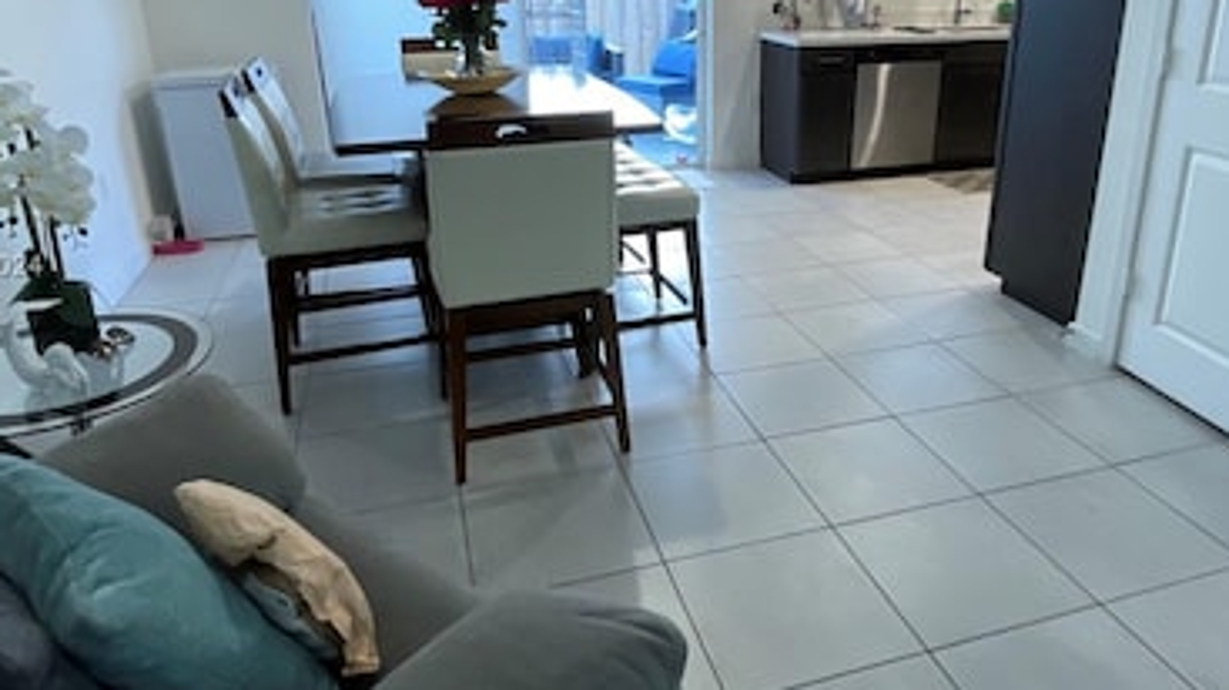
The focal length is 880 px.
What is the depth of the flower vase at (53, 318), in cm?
163.1
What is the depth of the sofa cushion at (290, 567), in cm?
106.3
